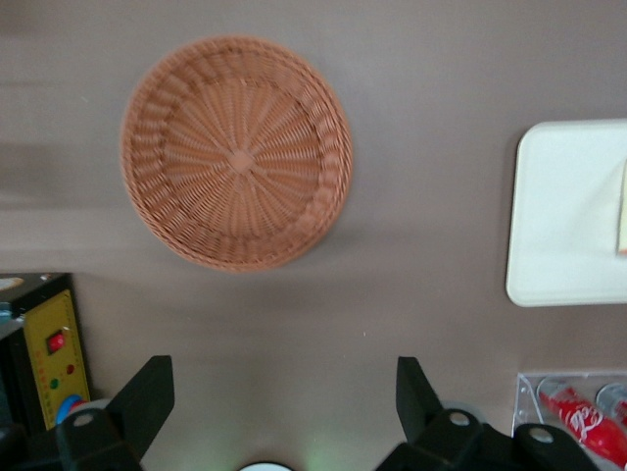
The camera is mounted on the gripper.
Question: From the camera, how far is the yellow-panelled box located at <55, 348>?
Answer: Looks like 530 mm.

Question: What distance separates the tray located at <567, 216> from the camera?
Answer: Maybe 549 mm.

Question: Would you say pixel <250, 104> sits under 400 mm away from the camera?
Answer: no

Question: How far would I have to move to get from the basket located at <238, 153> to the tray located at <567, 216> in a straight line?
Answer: About 480 mm apart.

